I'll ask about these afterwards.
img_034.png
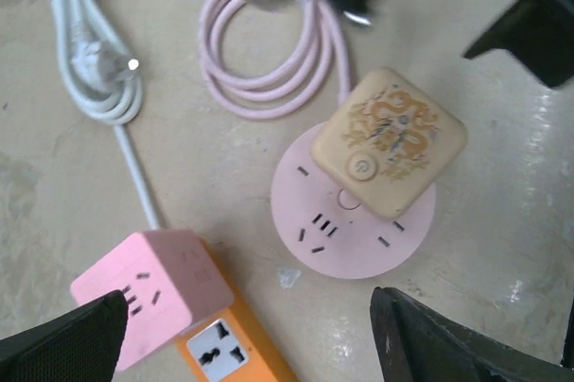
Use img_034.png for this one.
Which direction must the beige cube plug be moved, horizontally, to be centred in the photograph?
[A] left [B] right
A

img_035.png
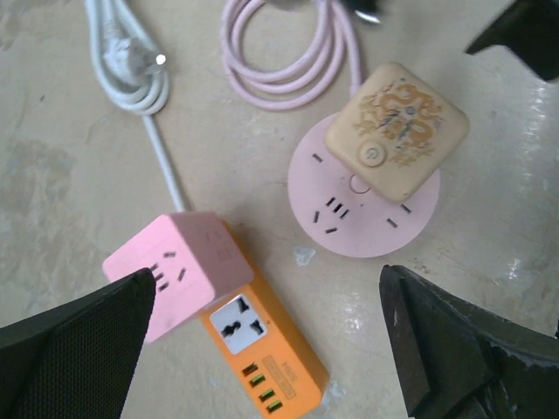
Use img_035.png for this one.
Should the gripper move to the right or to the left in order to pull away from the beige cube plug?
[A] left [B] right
A

